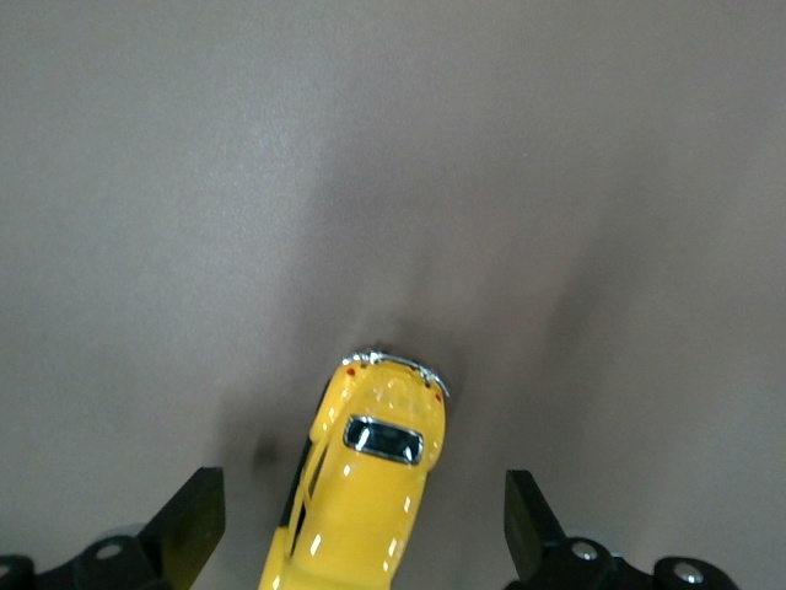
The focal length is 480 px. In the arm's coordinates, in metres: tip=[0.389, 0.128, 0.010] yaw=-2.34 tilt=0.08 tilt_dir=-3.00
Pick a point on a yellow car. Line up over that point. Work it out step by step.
Yellow car: at (364, 493)
Where the gripper would land: (366, 480)
Gap right in the picture ≈ -0.001 m
Gap up in the picture ≈ 0.012 m (measured parallel to the ground, though from here the point appears below the landing spot)
Picture right, in the arm's axes = (cos(yaw), sin(yaw)) = (cos(-2.34), sin(-2.34)) = (-0.696, -0.718)
Picture up, in the arm's axes = (-sin(yaw), cos(yaw)) = (0.718, -0.696)
Move = gap right × picture right + gap up × picture up = -0.001 × (-0.696, -0.718) + 0.012 × (0.718, -0.696) = (0.009, -0.008) m
New position = tip + move = (0.389, 0.128) + (0.009, -0.008) = (0.398, 0.120) m
Distance to move = √(0.009² + (-0.008)²) = 0.012 m
Lined up before moving (within 0.02 m)? 0.012 < 0.02, so yes
